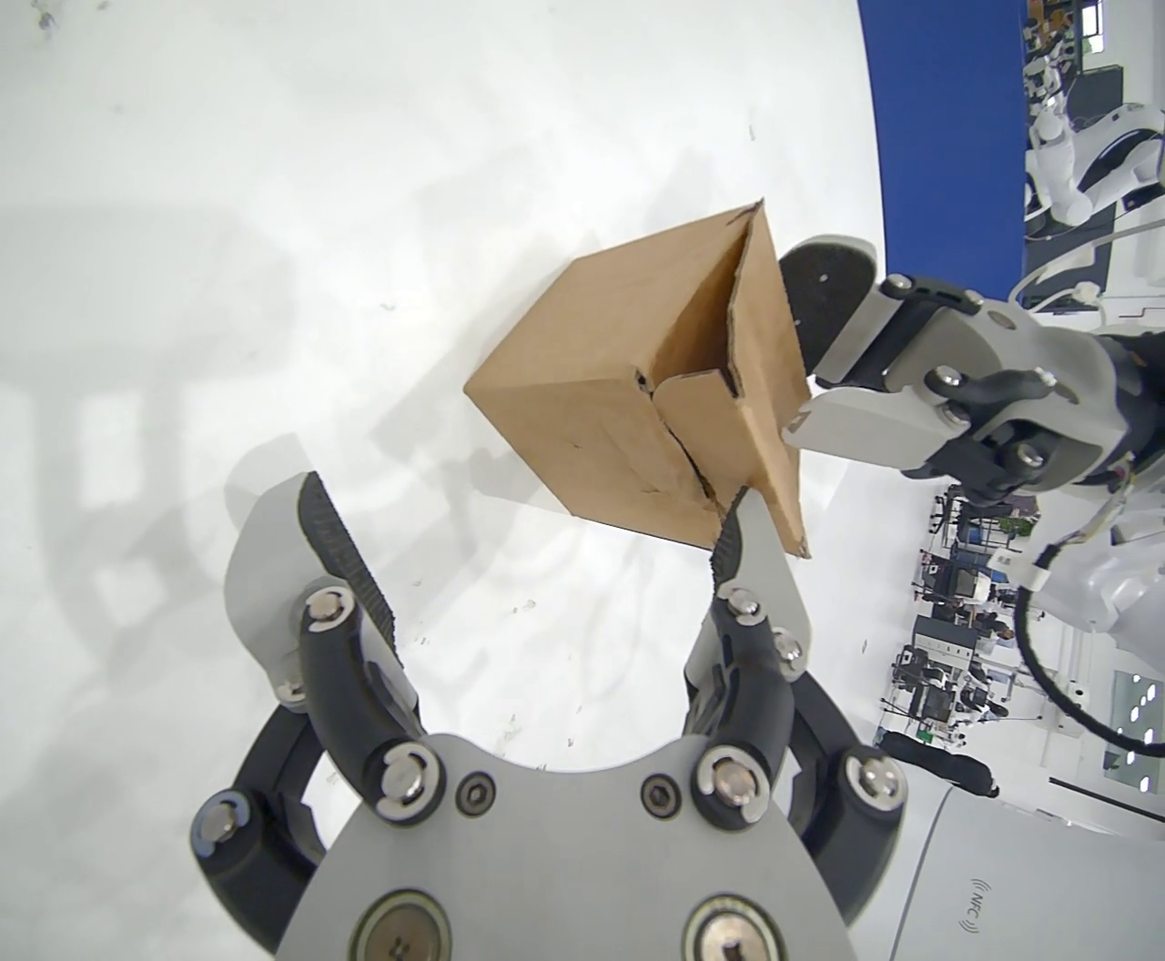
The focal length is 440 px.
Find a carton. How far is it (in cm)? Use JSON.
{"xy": [602, 401], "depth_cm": 11.9}
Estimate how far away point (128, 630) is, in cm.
10.3
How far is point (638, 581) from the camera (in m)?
0.25
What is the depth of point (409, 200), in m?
0.14
